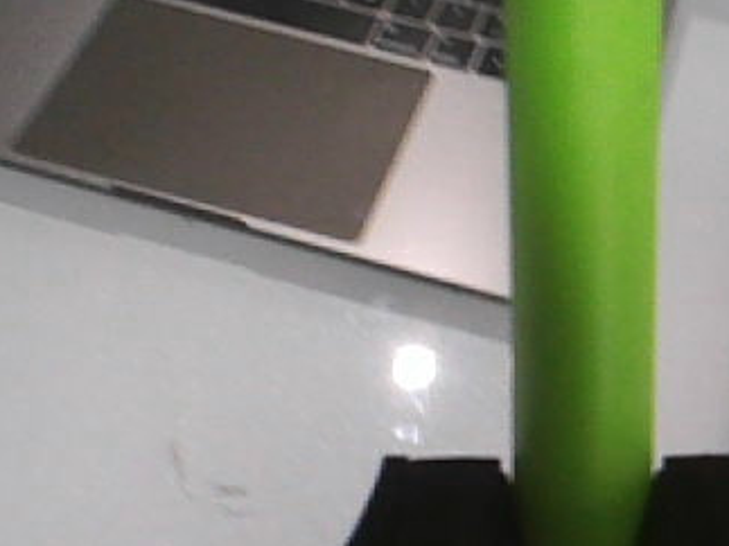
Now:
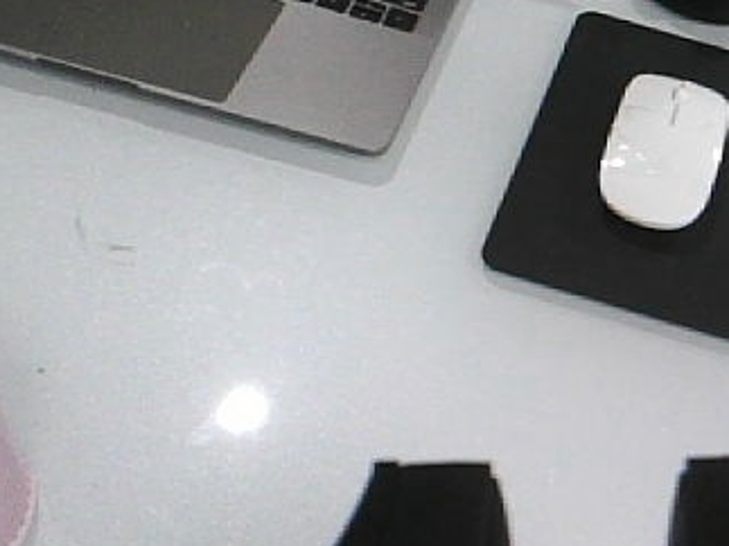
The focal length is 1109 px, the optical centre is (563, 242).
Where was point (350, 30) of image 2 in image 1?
hidden
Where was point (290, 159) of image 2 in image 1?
[452, 322]
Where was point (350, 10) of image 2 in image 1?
hidden
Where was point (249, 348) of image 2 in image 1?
out of view
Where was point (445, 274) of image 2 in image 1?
hidden
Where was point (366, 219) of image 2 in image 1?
hidden
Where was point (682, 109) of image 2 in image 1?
out of view
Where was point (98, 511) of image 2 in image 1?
out of view
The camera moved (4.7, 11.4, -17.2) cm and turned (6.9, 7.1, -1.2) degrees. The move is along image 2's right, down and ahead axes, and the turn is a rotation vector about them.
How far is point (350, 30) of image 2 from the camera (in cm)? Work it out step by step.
Match in image 1: hidden, so can't triangulate
Depth by eye ≈ 60.2 cm
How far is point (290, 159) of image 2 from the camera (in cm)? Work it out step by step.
Match in image 1: (452, 322)
Lens distortion: small
Without the rotation = (452, 322) rotated by (-6.9, -7.1, 1.2) degrees = (304, 457)
Disparity in y = 457 - 159 = 298 px
Pixels from centre = 457 - 242 = 215 px
Depth = (focal length * move down - pixels from centre * move ahead) / disparity = (1109 * 11.4 - 215 * (-17.2)) / 298 = (12642.6 - (-3698)) / 298 = 16340.6 / 298 = 54.8 cm
